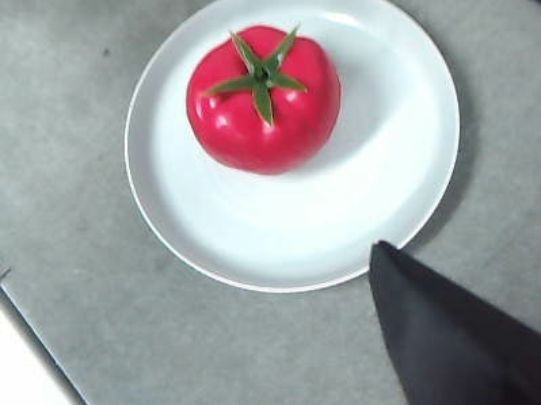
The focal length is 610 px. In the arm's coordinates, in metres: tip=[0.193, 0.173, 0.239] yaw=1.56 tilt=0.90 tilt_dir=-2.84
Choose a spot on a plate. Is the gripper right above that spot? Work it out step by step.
Plate: pixel (391, 186)
Where the gripper would land: (336, 362)
Gap right in the picture ≈ 0.038 m
Gap up in the picture ≈ 0.085 m
Picture right, in the arm's axes = (cos(yaw), sin(yaw)) = (cos(1.56), sin(1.56)) = (0.011, 1.000)
Picture up, in the arm's axes = (-sin(yaw), cos(yaw)) = (-1.000, 0.011)
Move = gap right × picture right + gap up × picture up = 0.038 × (0.011, 1.000) + 0.085 × (-1.000, 0.011) = (-0.085, 0.039) m
Goal = tip + move = (0.193, 0.173) + (-0.085, 0.039) = (0.108, 0.212) m
Length of the move = √((-0.085)² + 0.039²) = 0.094 m
Lined up (within 0.02 m)? 0.094 ≥ 0.02, so no
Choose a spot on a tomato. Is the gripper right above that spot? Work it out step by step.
Tomato: pixel (265, 103)
Where the gripper would land: (336, 362)
Gap right in the picture ≈ -0.013 m
Gap up in the picture ≈ 0.111 m
Picture right, in the arm's axes = (cos(yaw), sin(yaw)) = (cos(1.56), sin(1.56)) = (0.011, 1.000)
Picture up, in the arm's axes = (-sin(yaw), cos(yaw)) = (-1.000, 0.011)
Move = gap right × picture right + gap up × picture up = -0.013 × (0.011, 1.000) + 0.111 × (-1.000, 0.011) = (-0.111, -0.012) m
Goal = tip + move = (0.193, 0.173) + (-0.111, -0.012) = (0.082, 0.161) m
Length of the move = √((-0.111)² + (-0.012)²) = 0.112 m
Lined up (within 0.02 m)? 0.112 ≥ 0.02, so no
